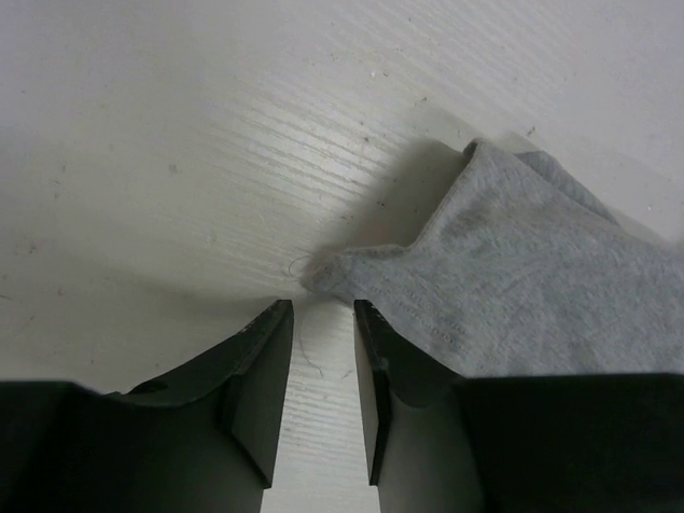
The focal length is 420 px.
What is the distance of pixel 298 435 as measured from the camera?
16.5cm

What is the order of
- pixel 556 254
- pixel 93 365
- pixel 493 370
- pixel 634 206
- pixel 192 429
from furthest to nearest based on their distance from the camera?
1. pixel 634 206
2. pixel 493 370
3. pixel 556 254
4. pixel 93 365
5. pixel 192 429

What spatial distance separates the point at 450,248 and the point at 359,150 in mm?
49

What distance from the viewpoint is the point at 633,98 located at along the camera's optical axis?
201 millimetres

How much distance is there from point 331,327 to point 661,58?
202 mm

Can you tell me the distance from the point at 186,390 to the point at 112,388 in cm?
8.4

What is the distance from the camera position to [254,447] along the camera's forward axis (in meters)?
0.085

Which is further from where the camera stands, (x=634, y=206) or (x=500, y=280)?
(x=634, y=206)

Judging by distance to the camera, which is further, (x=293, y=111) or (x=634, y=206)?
(x=634, y=206)

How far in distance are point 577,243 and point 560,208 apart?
0.050 ft

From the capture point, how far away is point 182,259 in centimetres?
13.6

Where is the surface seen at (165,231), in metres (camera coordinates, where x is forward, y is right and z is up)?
(0.132, -0.056, 0.008)

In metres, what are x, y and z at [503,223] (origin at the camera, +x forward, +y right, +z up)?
(0.149, 0.057, 0.012)

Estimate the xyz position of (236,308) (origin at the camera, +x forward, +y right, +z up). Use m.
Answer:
(0.146, -0.037, -0.018)

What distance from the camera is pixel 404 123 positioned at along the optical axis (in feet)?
0.517

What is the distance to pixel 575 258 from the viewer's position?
16.2 cm

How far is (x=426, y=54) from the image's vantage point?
15.6cm

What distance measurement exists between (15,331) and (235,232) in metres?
0.071

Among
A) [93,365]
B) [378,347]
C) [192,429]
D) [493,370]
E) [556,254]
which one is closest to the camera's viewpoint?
[192,429]

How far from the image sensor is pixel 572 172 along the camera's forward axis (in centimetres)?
19.5

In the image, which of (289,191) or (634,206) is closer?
(289,191)

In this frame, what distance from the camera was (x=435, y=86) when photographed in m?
0.160

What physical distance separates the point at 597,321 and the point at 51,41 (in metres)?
0.229
